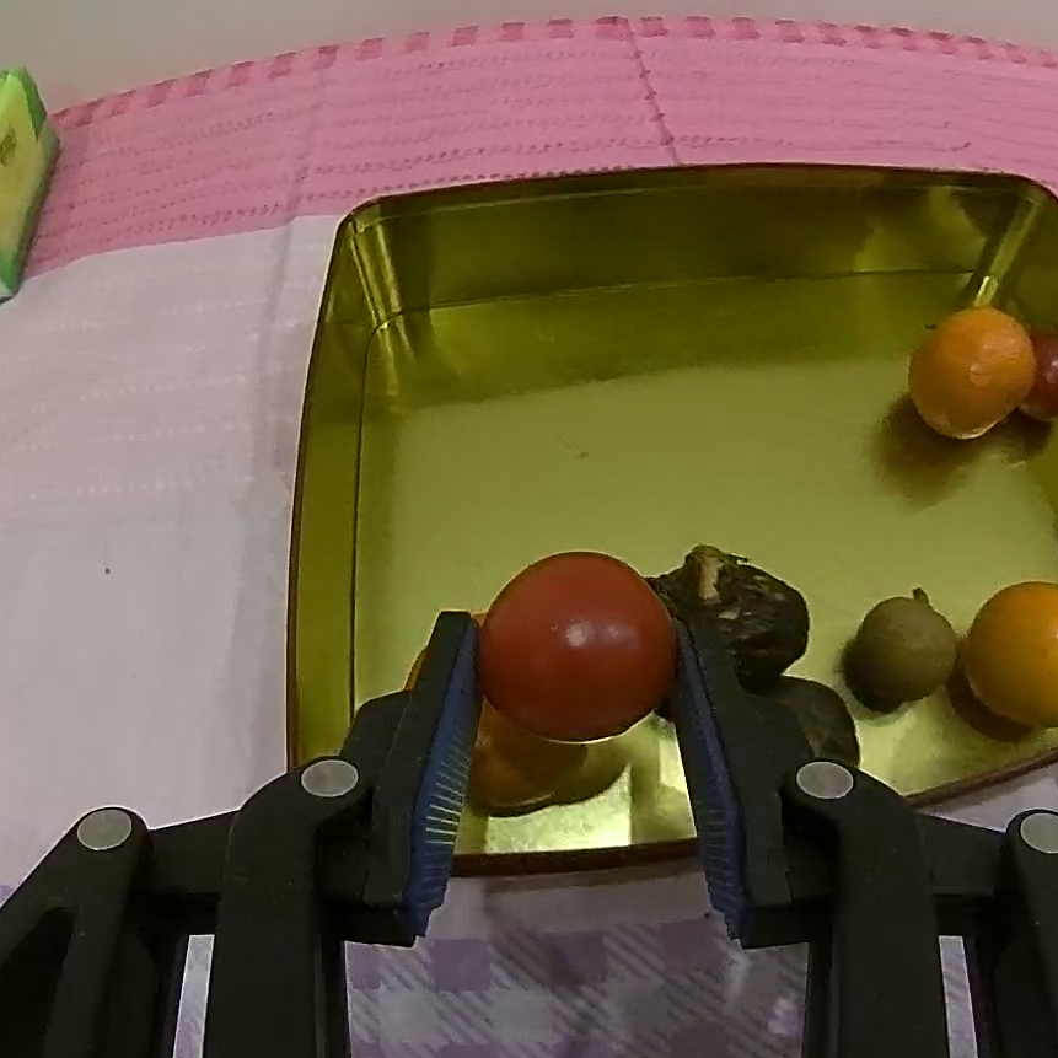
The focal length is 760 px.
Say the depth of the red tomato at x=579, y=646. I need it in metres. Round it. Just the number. 0.11
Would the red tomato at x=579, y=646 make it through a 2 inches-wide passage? yes
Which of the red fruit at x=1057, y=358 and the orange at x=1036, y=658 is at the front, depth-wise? orange
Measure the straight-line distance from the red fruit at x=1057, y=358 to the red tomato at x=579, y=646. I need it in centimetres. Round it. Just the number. 18
